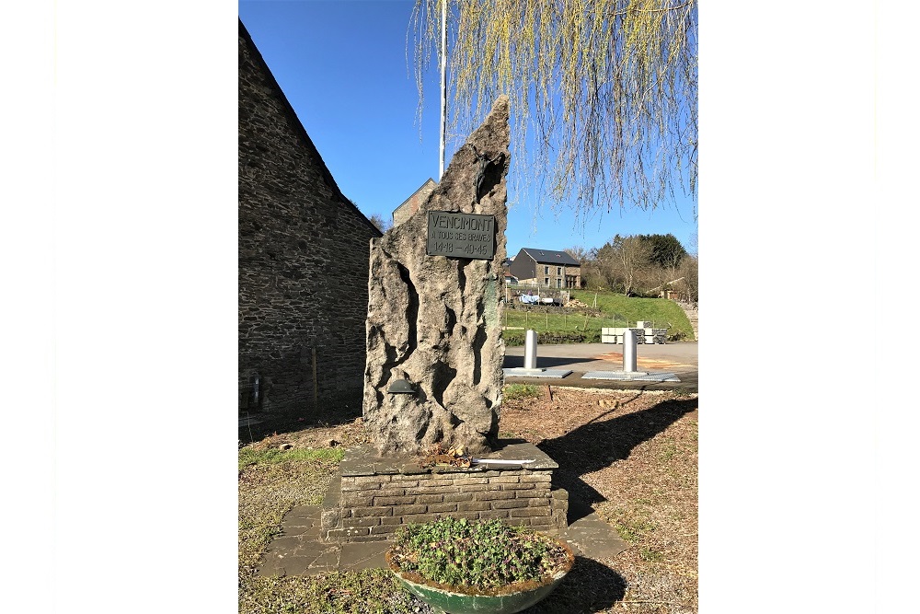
* **length of the stone memorial monument seen at (443, 364):** 2.82m
* **the stone memorial monument seen at (443, 364) depth:** 4.07m
* **the stone brick base seen at (440, 492) camera range:** 3.76m
* **the stone brick base seen at (440, 492) overall length:** 1.48m
* **estimated 3D distance, the stone memorial monument seen at (443, 364) to the stone brick base seen at (440, 492):** 0.82m
